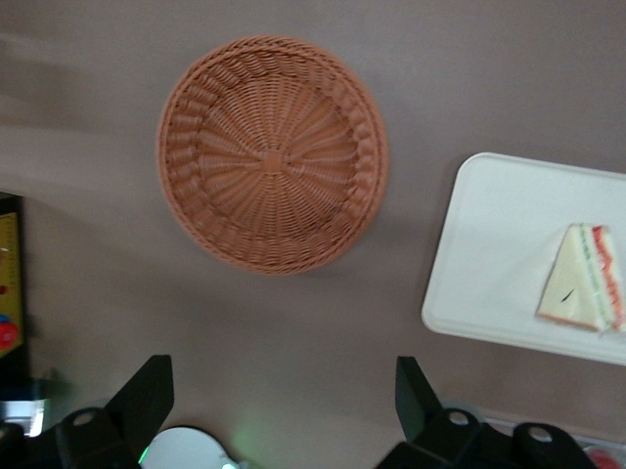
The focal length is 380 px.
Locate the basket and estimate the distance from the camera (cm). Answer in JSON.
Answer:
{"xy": [271, 153], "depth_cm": 51.3}

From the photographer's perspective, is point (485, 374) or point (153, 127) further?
point (485, 374)

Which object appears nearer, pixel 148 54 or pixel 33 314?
pixel 148 54

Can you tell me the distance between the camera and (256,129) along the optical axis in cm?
50.4

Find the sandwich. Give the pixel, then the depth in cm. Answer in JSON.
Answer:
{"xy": [583, 279], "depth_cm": 53.2}

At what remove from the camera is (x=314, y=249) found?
51.9 centimetres

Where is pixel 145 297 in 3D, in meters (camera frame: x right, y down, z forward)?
(-0.273, 0.093, 0.606)

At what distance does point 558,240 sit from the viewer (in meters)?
0.520

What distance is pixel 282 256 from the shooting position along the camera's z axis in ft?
1.728

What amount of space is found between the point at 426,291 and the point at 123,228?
1.527 ft

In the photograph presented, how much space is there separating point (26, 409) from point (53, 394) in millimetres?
43

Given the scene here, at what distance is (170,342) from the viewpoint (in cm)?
62.5

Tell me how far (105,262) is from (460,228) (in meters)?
0.539

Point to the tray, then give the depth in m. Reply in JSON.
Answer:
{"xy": [499, 254], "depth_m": 0.533}

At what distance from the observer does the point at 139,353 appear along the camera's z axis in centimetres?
63.7

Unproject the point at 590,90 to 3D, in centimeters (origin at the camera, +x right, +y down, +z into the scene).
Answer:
(34.0, -18.5, 46.7)

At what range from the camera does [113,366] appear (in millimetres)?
649

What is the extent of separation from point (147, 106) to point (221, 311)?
31.8 cm

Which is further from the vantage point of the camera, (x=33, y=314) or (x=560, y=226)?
(x=33, y=314)

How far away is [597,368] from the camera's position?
0.570m
